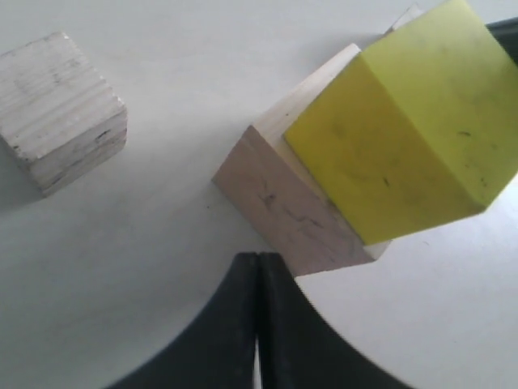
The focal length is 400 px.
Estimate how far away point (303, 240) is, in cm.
20.5
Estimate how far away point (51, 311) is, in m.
0.194
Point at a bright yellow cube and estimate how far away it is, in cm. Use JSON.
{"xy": [407, 141], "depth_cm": 12.3}
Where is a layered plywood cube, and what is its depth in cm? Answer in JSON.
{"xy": [63, 119], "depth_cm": 17.7}
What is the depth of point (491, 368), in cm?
26.4
